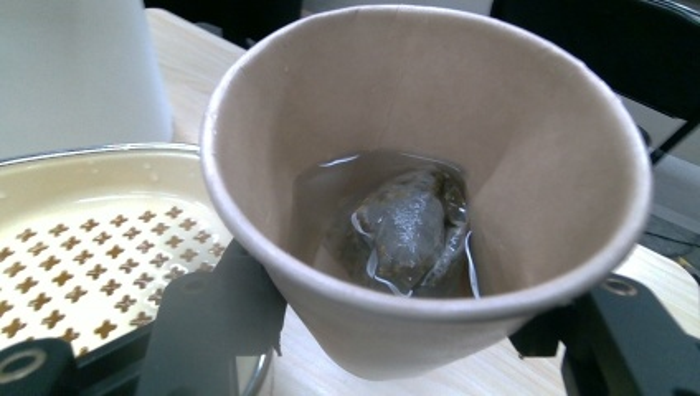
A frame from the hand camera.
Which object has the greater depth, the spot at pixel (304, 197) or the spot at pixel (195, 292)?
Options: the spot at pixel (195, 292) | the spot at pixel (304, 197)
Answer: the spot at pixel (304, 197)
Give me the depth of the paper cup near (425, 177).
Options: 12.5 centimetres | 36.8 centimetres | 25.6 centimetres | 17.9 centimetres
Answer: 12.5 centimetres
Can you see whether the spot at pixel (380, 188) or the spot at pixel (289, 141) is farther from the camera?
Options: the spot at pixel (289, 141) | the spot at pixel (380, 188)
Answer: the spot at pixel (380, 188)
